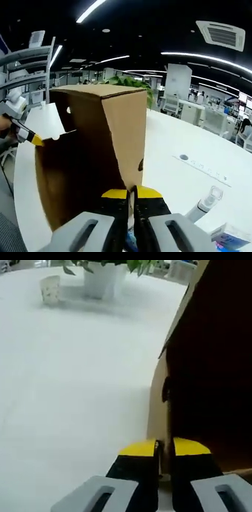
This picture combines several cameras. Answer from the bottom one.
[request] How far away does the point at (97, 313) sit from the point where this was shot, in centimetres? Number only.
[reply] 39.3
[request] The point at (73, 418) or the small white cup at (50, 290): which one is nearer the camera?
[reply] point at (73, 418)
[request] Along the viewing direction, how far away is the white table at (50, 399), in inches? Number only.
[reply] 8.6
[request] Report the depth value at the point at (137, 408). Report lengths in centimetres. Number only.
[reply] 22.7
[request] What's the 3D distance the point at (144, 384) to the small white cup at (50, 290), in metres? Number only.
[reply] 0.401
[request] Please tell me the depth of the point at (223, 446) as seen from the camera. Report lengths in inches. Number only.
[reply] 7.0
